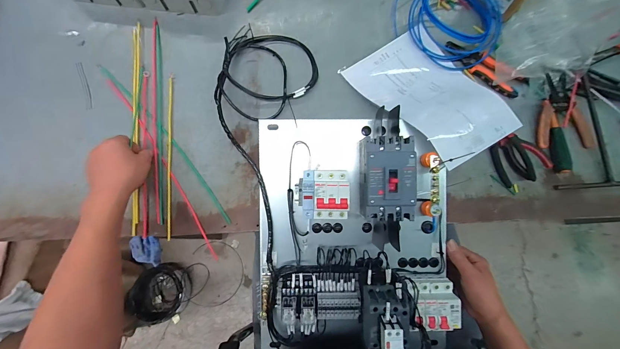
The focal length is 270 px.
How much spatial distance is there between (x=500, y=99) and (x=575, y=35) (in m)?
0.145

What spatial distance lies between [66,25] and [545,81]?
101.1 centimetres

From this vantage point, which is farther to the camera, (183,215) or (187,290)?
(187,290)

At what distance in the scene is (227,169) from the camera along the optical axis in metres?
0.516

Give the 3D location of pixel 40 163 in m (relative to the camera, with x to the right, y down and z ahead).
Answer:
(-0.518, -0.022, 0.523)

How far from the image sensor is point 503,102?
52.3cm

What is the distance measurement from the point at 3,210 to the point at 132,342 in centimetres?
73.1

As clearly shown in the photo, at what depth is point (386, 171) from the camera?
405 mm

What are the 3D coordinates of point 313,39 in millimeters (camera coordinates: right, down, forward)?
(7, -287, 580)

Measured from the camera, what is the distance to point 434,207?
1.461ft

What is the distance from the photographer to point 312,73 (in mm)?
560

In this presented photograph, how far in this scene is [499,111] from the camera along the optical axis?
0.511 metres

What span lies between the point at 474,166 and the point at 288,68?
0.408 metres

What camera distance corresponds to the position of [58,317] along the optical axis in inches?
11.22

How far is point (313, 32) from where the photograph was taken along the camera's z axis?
585 mm

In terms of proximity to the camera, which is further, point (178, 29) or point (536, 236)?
point (536, 236)

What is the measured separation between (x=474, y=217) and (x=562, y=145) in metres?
0.221

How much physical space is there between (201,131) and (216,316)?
0.796 metres

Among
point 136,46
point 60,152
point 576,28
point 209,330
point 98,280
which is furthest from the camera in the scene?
point 209,330

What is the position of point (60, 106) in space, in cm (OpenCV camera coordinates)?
(-50.8, -13.8, 55.4)

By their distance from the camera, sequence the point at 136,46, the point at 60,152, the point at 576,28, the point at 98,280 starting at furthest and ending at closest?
the point at 136,46, the point at 60,152, the point at 576,28, the point at 98,280

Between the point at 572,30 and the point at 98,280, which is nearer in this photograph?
the point at 98,280

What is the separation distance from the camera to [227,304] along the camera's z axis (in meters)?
1.046
